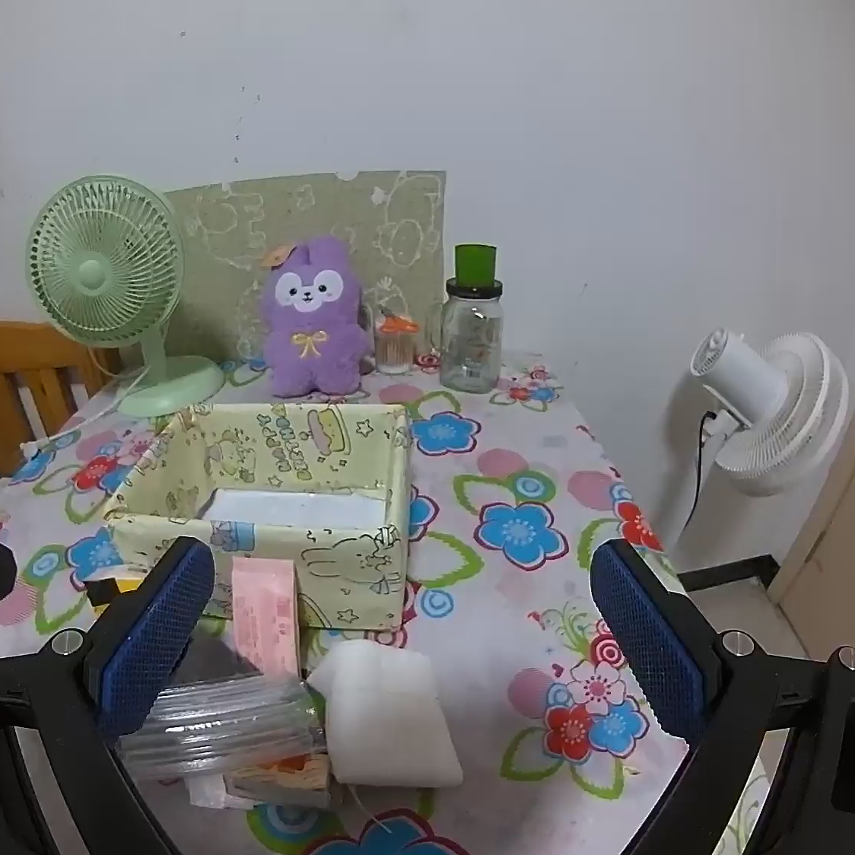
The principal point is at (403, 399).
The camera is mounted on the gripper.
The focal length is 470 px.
Operator: With axes x right, y down, z forward, give the vector in cm that goes from the camera to the purple plush toy.
Robot: (-10.5, -8.3, 58.5)
